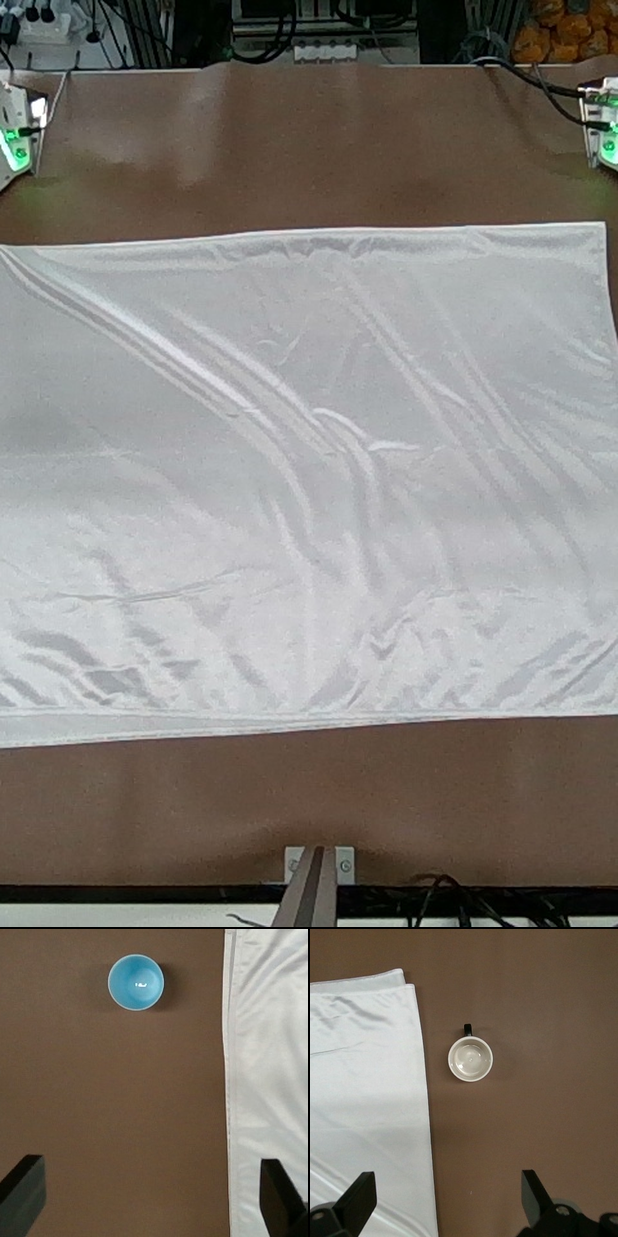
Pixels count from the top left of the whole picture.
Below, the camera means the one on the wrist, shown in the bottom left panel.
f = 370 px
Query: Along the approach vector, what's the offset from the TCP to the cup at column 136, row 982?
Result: 42.9 cm along the approach axis.
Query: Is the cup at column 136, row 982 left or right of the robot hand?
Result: Hmm, left.
